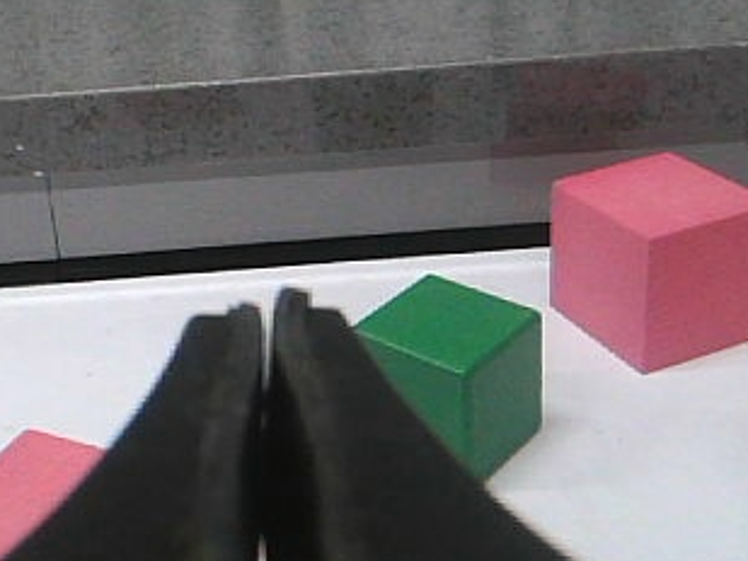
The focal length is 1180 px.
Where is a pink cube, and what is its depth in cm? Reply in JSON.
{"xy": [662, 245], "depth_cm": 44.5}
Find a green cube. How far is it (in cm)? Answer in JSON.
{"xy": [458, 349], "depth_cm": 40.1}
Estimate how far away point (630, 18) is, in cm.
56.7
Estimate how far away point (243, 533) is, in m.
0.086
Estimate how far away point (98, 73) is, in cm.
55.1
